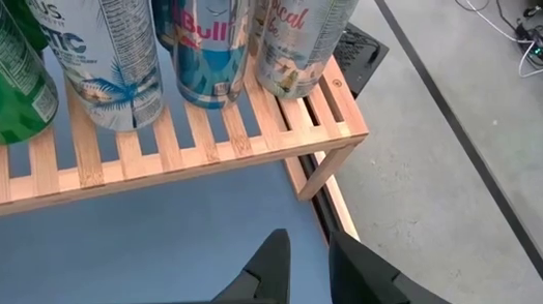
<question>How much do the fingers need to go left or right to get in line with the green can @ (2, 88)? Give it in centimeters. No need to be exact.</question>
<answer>16 to the left</answer>
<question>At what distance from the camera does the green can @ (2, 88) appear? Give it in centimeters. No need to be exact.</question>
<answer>18</answer>
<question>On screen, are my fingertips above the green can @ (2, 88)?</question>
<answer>no</answer>
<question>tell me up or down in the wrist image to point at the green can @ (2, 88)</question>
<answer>up</answer>
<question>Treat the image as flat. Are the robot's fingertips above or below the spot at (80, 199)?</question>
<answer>below</answer>
